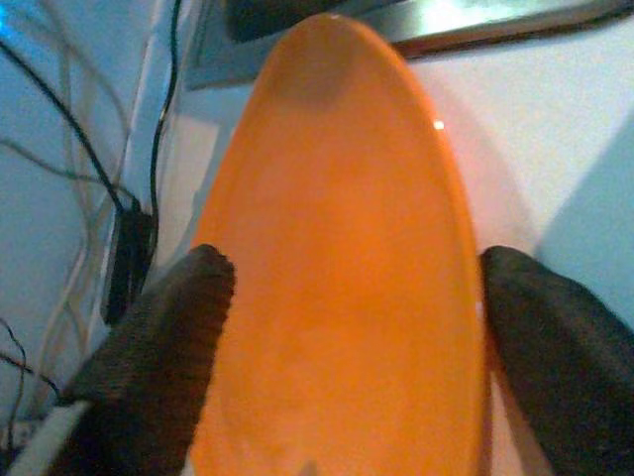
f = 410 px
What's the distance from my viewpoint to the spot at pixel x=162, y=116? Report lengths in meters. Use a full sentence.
From the lens, the spot at pixel x=162, y=116 is about 0.442 m away.
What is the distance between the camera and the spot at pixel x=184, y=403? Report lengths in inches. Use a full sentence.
Measured from the camera, the spot at pixel x=184, y=403 is 2.9 in away.
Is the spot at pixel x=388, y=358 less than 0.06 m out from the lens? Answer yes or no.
no
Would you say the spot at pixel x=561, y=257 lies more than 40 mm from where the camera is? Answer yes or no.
yes
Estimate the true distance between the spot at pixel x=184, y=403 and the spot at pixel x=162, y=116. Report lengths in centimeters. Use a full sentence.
The estimated distance from the spot at pixel x=162, y=116 to the spot at pixel x=184, y=403 is 43.3 cm.
